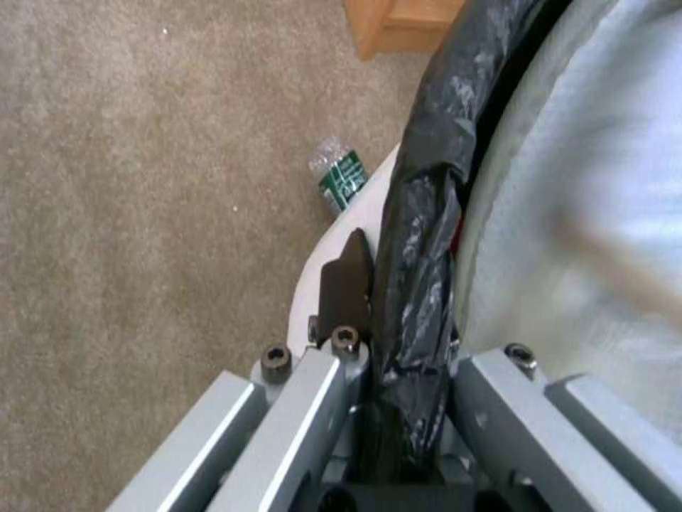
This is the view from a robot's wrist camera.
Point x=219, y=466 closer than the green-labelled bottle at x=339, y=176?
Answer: Yes
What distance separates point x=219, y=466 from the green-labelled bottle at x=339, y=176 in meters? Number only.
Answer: 0.375
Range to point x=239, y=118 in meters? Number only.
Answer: 0.450
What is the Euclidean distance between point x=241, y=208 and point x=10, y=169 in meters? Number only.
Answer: 0.223
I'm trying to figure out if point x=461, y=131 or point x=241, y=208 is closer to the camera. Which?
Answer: point x=461, y=131
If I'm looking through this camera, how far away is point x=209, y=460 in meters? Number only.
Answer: 0.070
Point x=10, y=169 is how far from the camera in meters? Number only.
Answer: 0.336
